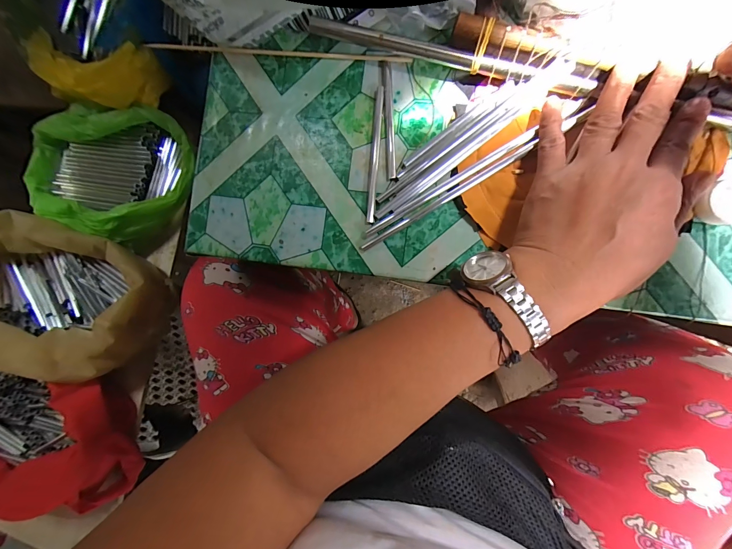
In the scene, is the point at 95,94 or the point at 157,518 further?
the point at 95,94

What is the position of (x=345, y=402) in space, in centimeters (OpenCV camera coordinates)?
(-1.3, 7.8, 19.3)

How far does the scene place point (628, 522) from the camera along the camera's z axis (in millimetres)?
276

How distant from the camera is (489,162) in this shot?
0.813 feet

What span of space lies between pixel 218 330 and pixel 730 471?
48.1cm

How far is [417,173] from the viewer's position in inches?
10.20

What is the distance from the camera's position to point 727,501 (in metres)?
0.259

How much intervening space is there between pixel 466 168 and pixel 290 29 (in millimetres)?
194

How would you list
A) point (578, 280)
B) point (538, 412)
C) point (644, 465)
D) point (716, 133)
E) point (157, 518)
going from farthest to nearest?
point (538, 412)
point (644, 465)
point (716, 133)
point (578, 280)
point (157, 518)

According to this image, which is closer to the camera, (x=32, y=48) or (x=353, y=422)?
(x=353, y=422)

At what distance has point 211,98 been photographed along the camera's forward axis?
0.285 m

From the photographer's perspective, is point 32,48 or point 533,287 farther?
point 32,48

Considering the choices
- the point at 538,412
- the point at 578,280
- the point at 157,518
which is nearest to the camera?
the point at 157,518

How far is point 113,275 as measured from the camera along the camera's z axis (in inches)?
16.96

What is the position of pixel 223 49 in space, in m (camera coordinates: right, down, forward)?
(-0.129, -0.203, 0.286)

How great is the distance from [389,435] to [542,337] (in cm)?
11.5

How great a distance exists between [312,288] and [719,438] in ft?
1.413

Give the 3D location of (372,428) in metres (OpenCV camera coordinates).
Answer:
(0.004, 0.096, 0.197)

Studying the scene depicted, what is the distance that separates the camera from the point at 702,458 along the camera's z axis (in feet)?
0.872

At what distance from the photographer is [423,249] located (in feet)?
0.851

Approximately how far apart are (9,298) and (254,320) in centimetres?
37.4

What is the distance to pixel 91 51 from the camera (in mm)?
427

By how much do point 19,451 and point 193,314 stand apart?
0.352m
